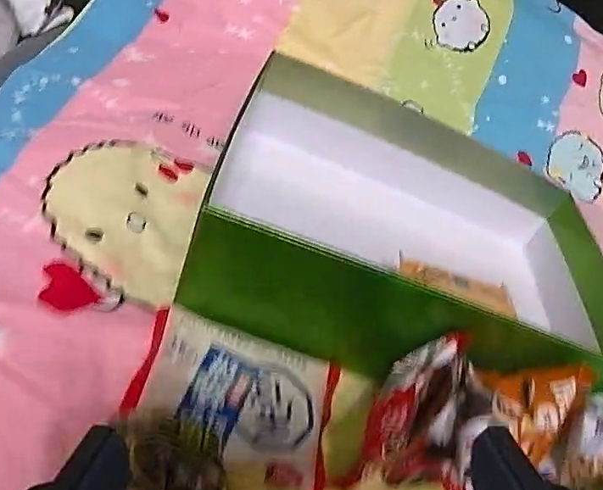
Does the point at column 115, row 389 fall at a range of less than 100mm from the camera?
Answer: no
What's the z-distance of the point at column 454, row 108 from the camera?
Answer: 582mm
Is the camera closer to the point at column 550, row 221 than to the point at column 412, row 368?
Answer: no
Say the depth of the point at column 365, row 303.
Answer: 225mm
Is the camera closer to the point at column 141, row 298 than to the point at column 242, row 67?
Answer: yes
